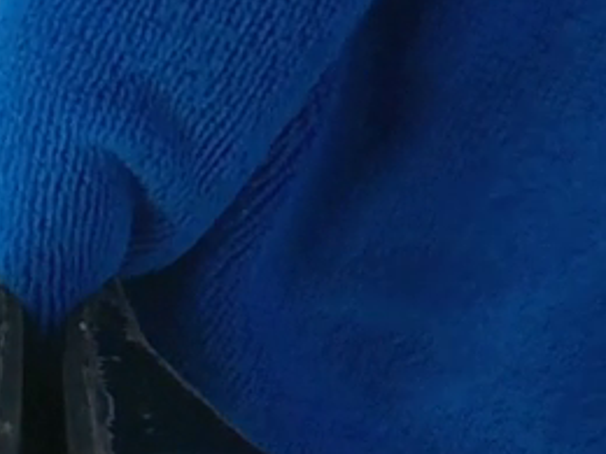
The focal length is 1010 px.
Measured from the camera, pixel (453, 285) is 15.3 cm away.
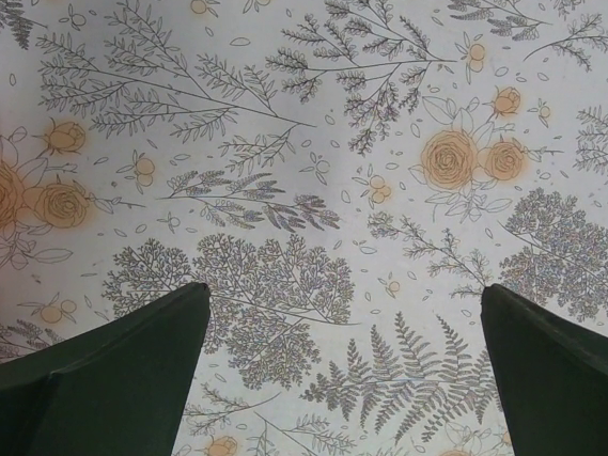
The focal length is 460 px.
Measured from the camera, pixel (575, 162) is 30.8 cm away.
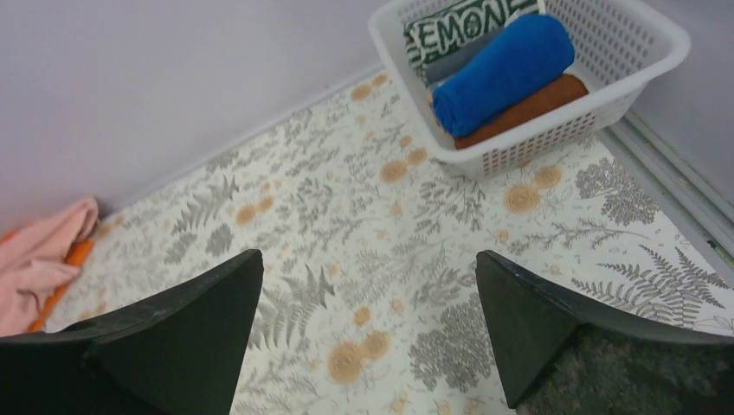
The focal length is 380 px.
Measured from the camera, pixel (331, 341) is 44.9 cm away.
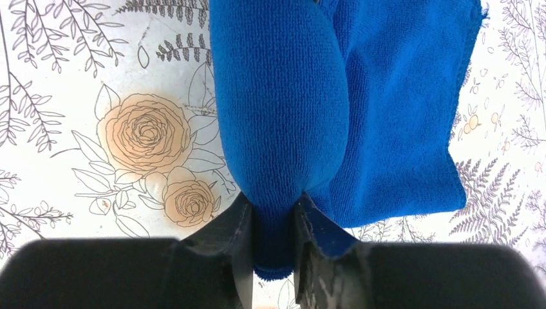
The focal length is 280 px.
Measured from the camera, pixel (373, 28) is 14.9 cm away.
